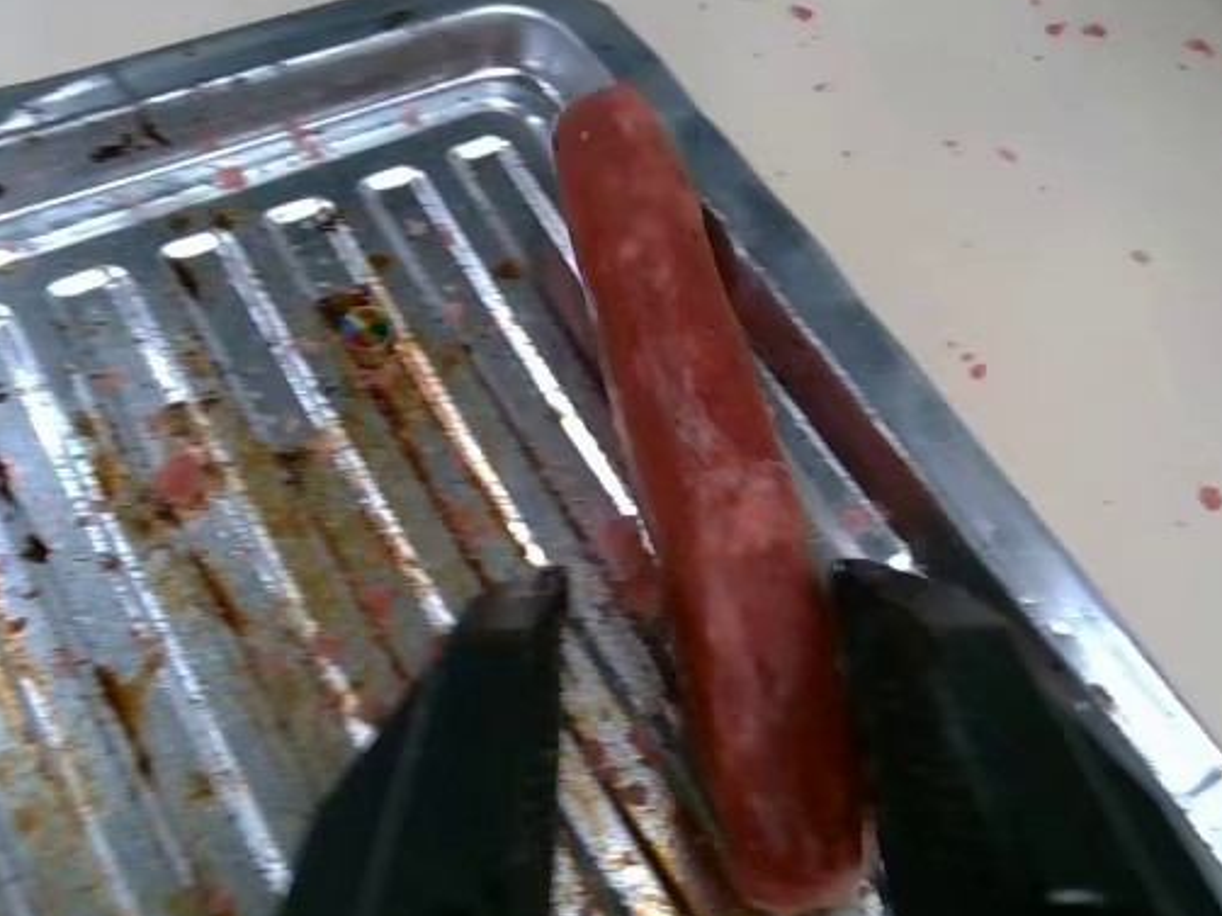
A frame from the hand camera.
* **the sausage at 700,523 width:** 1.6 centimetres
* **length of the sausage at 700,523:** 9.5 centimetres
